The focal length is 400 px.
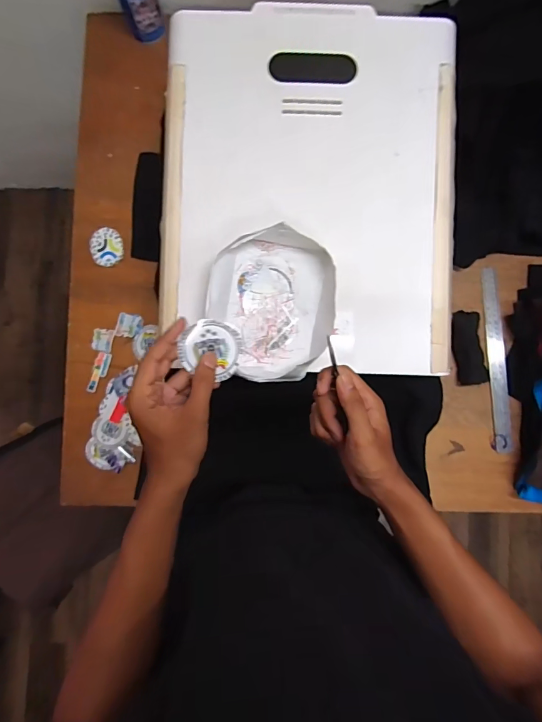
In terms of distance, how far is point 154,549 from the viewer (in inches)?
14.82

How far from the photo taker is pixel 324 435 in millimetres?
426

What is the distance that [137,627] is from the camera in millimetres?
363

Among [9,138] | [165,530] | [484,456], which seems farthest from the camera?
[9,138]

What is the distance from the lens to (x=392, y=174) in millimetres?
552

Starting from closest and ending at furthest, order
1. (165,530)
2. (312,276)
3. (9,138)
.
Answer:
(165,530) → (312,276) → (9,138)

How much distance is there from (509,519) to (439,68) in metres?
1.45

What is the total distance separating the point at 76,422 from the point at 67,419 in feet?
0.06

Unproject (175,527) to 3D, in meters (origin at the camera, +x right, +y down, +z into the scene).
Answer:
(-0.092, 0.161, 0.390)

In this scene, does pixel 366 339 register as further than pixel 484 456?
No

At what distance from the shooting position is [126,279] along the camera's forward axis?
0.71 metres

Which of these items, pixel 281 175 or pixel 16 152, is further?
pixel 16 152

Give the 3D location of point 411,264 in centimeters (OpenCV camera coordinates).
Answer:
(19.2, -13.2, 54.9)

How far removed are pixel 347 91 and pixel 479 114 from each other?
20.8 cm

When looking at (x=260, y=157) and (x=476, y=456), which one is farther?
(x=476, y=456)

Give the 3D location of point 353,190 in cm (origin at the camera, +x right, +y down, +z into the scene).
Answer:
(11.4, -23.6, 55.5)

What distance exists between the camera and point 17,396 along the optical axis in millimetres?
1495

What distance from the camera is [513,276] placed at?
2.403 feet

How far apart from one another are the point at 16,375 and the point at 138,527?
1.39m

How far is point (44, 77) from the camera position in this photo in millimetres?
1533

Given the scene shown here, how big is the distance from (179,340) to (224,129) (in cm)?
34.0

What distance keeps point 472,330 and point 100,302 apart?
648 mm

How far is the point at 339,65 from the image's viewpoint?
0.56 m
